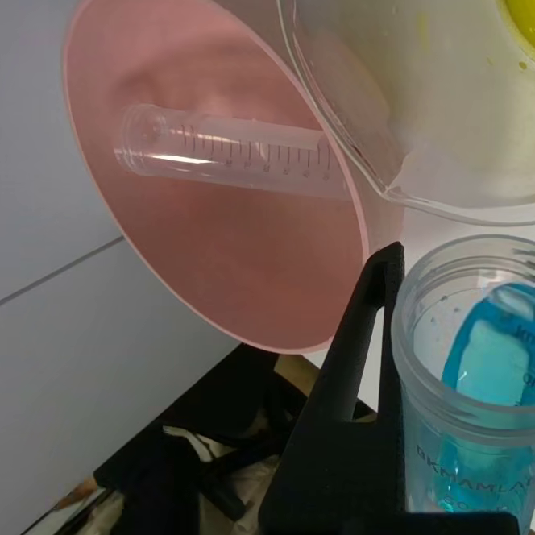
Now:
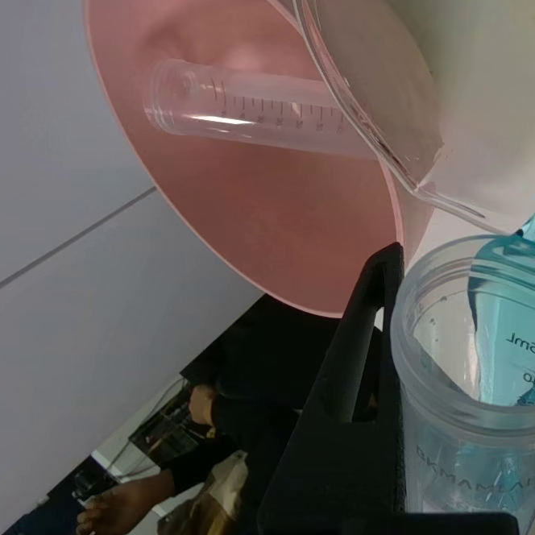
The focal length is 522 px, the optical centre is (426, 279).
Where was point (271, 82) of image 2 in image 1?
[240, 126]
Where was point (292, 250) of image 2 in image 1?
[254, 292]
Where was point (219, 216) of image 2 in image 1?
[182, 258]
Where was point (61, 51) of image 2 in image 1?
[30, 100]
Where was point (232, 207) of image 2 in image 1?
[195, 249]
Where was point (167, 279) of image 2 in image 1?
[118, 339]
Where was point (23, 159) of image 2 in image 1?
out of view
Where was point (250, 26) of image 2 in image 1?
[222, 77]
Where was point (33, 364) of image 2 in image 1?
out of view
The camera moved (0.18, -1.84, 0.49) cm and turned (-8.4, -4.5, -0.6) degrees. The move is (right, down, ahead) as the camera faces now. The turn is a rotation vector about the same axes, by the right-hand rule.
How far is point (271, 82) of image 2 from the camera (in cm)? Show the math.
Same point in image 1: (240, 126)
Lens distortion: small
Corrected for the turn = (240, 126) rotated by (8.4, 4.5, 0.6) degrees = (278, 42)
Disparity in y = 42 − 82 = -40 px
Pixels from centre = 42 − 279 = -237 px
Depth = (focal length × move down − pixels from centre × move ahead) / disparity = (522 × (-1.84) − (-237) × 0.49) / (-40) = (-960.48 − (-116.13)) / (-40) = -844.35 / (-40) = 21.1 cm
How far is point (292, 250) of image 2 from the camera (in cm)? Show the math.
Same point in image 1: (254, 292)
Lens distortion: small
Corrected for the turn = (254, 292) rotated by (8.4, 4.5, 0.6) degrees = (298, 214)
Disparity in y = 214 − 250 = -36 px
Pixels from centre = 214 − 279 = -65 px
Depth = (focal length × move down − pixels from centre × move ahead) / disparity = (522 × (-1.84) − (-65) × 0.49) / (-36) = (-960.48 − (-31.85)) / (-36) = -928.63 / (-36) = 25.8 cm
